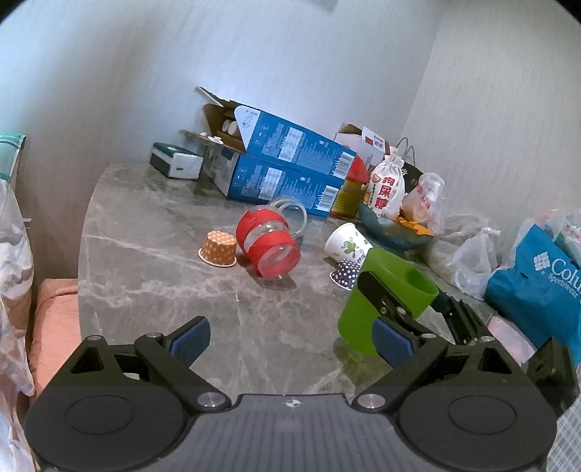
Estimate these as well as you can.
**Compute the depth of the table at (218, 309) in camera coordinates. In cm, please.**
About 24.9 centimetres

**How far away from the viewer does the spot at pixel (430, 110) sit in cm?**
About 101.7 centimetres

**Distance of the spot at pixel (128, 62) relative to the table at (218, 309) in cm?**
About 69.5 centimetres

